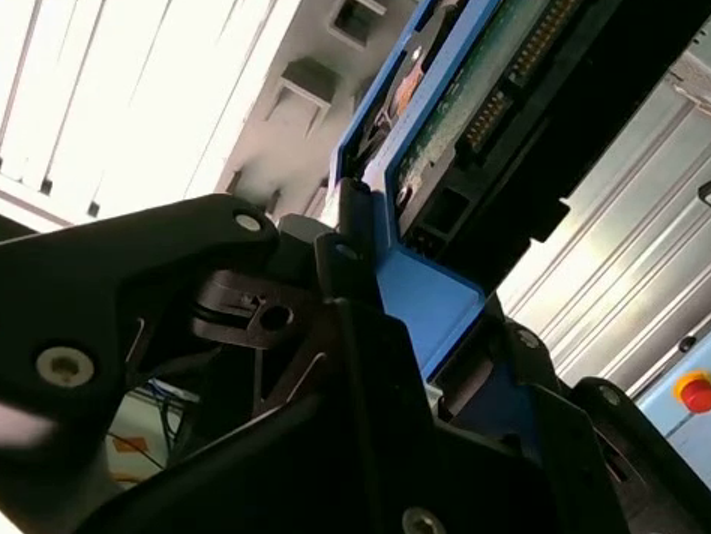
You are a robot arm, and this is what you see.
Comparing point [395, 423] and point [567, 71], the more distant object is point [567, 71].
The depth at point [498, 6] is 13.9 cm.
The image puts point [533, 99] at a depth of 11.7 cm.
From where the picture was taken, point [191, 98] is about 44.5 cm away.
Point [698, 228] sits 48.8 cm from the camera.
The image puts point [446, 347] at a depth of 13.5 cm.
